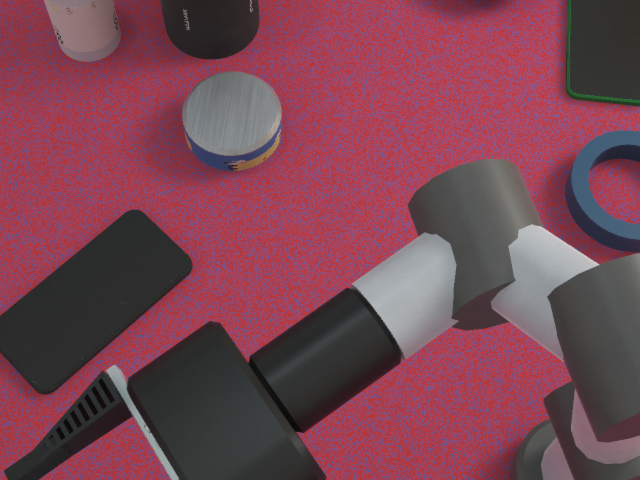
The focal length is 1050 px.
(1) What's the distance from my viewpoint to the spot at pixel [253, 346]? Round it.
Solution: 84 centimetres
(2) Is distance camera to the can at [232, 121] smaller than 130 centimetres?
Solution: yes
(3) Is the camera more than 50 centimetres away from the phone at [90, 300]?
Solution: yes
